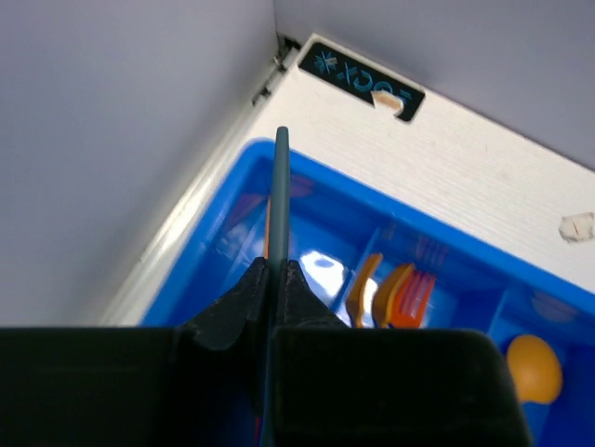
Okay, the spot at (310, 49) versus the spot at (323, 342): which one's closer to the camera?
the spot at (323, 342)

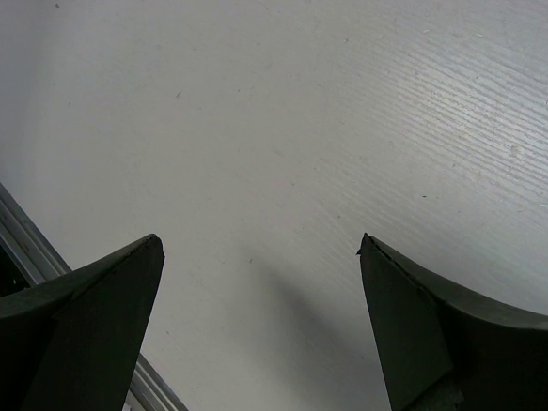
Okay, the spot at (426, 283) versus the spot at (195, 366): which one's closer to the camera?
the spot at (426, 283)

